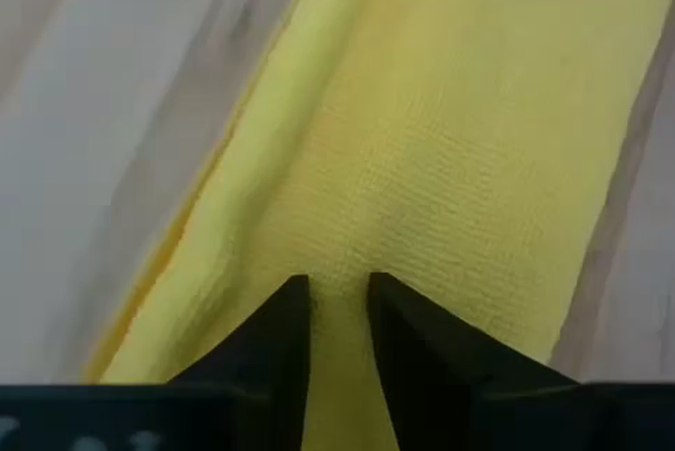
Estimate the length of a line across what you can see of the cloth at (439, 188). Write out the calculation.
Actual size ≈ 9.8 cm
Edges: (239, 109), (584, 246)
Apparent size = √((584 − 239)² + (246 − 109)²) = 371 px
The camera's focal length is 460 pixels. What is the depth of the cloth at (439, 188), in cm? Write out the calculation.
Depth = focal length × actual size ÷ apparent size = 460 × 9.8 ÷ 371 = 12.2 cm
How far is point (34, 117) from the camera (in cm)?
13.1
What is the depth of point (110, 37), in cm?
13.5
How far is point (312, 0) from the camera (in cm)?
12.5
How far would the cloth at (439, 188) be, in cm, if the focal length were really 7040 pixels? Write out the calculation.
Depth = focal length × actual size ÷ apparent size = 7040 × 9.8 ÷ 371 = 186.0 cm
